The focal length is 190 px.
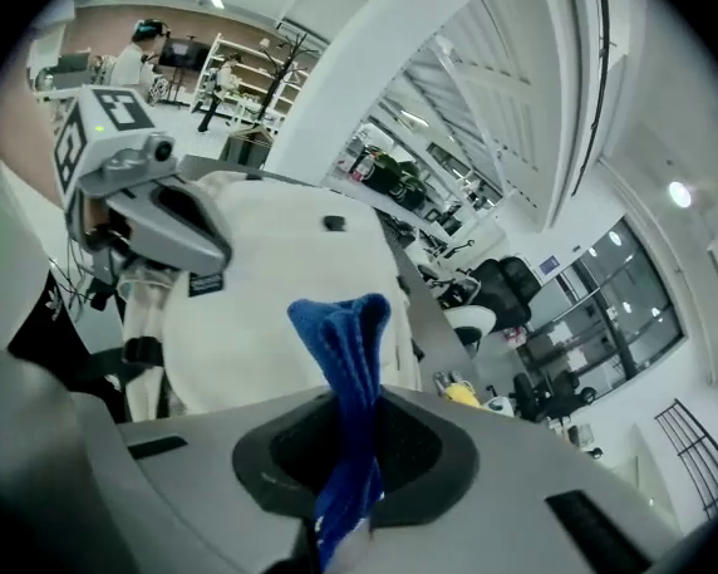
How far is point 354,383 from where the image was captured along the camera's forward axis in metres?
0.08

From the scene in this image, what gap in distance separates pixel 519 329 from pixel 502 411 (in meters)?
5.15

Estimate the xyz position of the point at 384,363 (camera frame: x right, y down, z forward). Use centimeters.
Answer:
(3.0, 8.9, 21.0)

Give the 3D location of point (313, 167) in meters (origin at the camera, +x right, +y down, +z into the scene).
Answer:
(-0.198, -0.516, 0.732)

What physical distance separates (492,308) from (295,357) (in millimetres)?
1313

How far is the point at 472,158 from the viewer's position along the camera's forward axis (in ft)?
5.44

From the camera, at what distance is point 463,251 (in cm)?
467.5

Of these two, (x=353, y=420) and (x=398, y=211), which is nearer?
(x=353, y=420)

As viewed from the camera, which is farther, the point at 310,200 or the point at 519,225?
the point at 519,225

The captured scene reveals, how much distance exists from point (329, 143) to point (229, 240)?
0.76 metres

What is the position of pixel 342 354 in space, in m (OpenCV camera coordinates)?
(-0.008, 0.032, 0.085)

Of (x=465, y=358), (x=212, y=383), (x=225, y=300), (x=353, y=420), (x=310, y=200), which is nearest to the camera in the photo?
(x=353, y=420)

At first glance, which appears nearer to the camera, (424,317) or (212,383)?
(212,383)

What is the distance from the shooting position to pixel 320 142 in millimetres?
647

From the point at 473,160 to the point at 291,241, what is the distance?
93.79 inches

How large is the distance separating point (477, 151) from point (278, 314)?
2062 mm

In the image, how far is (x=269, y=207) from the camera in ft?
0.70

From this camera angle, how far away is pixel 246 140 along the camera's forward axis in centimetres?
118.2

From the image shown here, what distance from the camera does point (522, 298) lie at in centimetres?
98.7

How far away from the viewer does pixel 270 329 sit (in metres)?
0.16

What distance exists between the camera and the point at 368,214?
30.8cm

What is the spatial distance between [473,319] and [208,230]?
39.56 inches

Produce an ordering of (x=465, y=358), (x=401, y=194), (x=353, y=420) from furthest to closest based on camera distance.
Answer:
(x=401, y=194) → (x=465, y=358) → (x=353, y=420)
